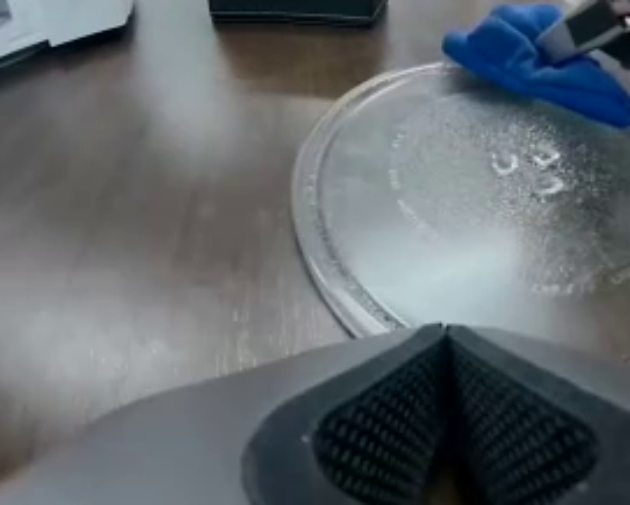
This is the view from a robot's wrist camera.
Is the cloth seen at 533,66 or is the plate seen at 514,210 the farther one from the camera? The cloth.
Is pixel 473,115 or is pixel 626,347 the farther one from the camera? Pixel 473,115.
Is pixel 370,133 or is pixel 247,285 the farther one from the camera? Pixel 370,133.
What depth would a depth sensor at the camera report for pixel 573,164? 15.8 cm.
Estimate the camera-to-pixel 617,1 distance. 11.1 cm.
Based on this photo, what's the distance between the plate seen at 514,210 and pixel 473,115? 8.5 cm.
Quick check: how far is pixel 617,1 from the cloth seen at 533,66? 7.3 cm.
